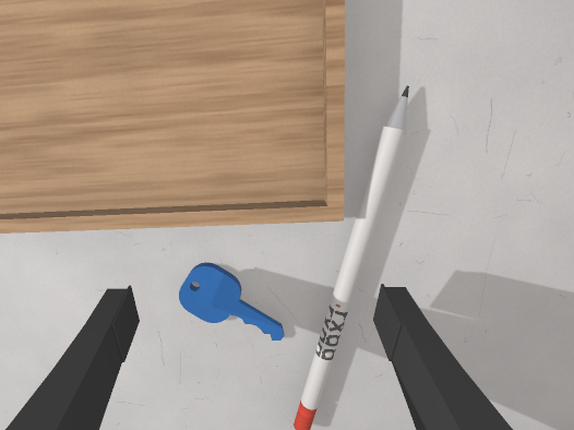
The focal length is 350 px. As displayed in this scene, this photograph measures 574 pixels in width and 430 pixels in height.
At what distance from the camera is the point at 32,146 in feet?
0.39

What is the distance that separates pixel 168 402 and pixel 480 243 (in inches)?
5.70

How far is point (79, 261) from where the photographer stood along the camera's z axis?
134 mm

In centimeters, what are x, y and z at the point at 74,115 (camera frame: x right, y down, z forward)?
(-7.5, -3.5, 11.6)

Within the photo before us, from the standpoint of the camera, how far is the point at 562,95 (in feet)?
0.40

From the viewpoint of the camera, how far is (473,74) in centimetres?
11.8

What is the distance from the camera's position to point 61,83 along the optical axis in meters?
0.11

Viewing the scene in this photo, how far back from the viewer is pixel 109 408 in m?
0.15

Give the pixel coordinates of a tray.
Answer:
(98, 73)

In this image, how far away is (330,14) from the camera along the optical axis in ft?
0.33

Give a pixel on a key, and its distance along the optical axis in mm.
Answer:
(222,299), 135 mm

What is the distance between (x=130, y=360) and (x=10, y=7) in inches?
5.55

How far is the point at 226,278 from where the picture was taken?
0.13 meters

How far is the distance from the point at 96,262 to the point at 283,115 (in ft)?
0.31

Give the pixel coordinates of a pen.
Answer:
(353,261)

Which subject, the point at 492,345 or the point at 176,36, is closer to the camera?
the point at 176,36

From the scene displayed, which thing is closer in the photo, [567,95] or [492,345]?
[567,95]

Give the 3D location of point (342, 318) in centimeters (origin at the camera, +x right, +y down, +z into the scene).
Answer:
(2.0, 3.9, 13.4)

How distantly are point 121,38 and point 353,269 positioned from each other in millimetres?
112
